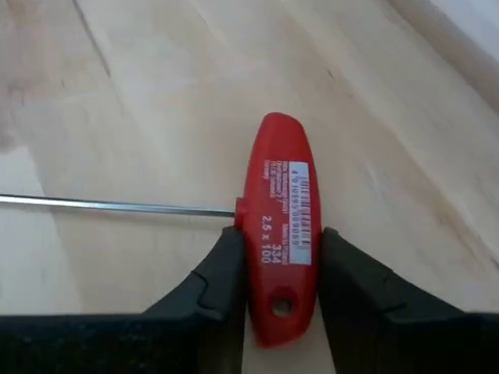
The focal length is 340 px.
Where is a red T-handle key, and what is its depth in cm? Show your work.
Pixel: (278, 224)
Opposite edges: (272, 112), (283, 343)
Size in the image = sqrt((283 - 272)^2 + (343 - 112)^2) = 231 px
True size ≈ 6.6 cm
Depth = focal length * true size / size in the image = 340 * 6.6 / 231 = 9.7 cm
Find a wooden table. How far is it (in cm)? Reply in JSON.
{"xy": [123, 94], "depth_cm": 11.3}
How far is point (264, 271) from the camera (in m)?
0.09
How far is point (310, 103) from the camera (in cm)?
12.5
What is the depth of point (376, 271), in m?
0.07
